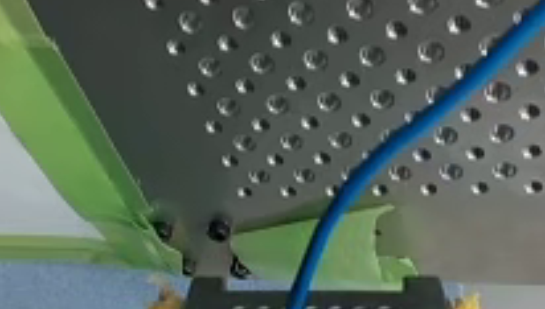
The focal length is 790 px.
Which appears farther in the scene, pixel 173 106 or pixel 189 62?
pixel 173 106

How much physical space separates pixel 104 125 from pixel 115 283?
0.481ft

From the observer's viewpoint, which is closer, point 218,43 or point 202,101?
point 218,43

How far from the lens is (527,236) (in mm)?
332

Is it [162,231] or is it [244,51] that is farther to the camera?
[162,231]

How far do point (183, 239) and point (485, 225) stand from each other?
0.474 feet

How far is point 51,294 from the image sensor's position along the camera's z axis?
0.471 m

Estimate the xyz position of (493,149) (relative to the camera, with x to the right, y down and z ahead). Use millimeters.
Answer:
(83, -2, 298)

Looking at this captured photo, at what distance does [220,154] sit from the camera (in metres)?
0.335

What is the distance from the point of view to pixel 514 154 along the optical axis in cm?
29.8

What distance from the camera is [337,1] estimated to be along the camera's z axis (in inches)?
10.37

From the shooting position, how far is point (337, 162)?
322mm

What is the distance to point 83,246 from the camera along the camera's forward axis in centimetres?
43.1

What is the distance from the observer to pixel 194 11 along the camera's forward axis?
0.280 meters

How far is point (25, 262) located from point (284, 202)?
186 mm

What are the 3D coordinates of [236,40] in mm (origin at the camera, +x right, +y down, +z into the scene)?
(-12, -40, 285)

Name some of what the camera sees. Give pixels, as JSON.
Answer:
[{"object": "thin blue cable", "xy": [530, 27]}]

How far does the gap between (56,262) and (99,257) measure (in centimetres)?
3.3
